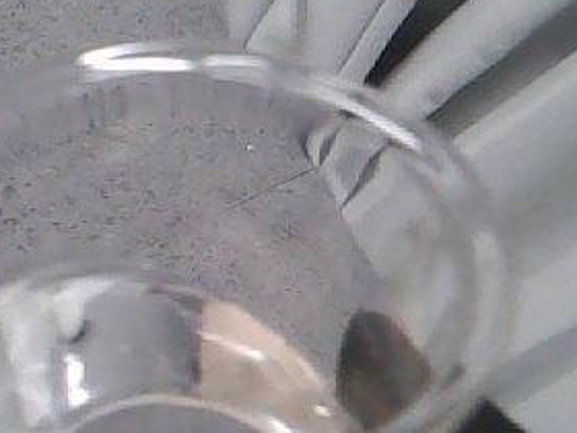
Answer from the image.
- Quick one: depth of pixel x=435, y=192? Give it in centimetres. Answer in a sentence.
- From the lens, pixel x=435, y=192 is about 31 cm away.
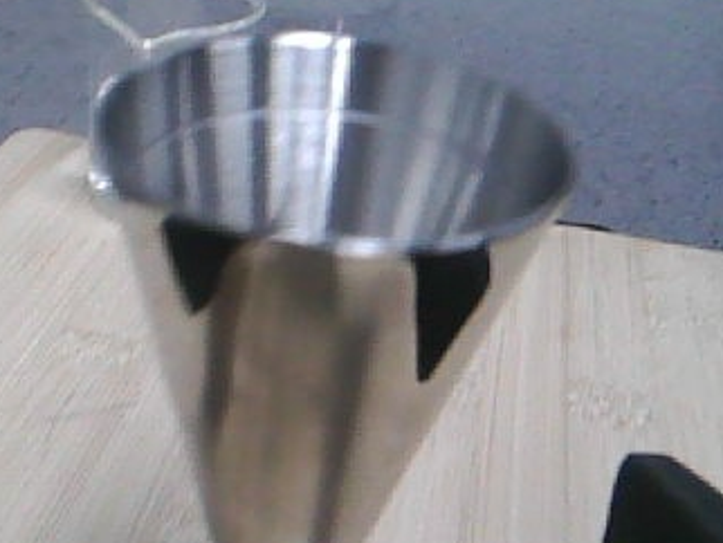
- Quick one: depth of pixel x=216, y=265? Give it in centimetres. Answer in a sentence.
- From the lens, pixel x=216, y=265 is about 9 cm away.
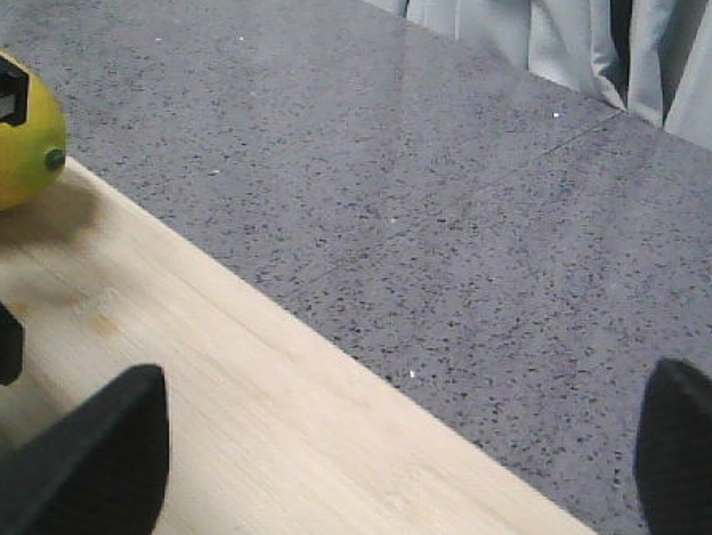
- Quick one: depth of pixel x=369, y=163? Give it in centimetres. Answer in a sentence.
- From the lens, pixel x=369, y=163 is about 42 cm away.
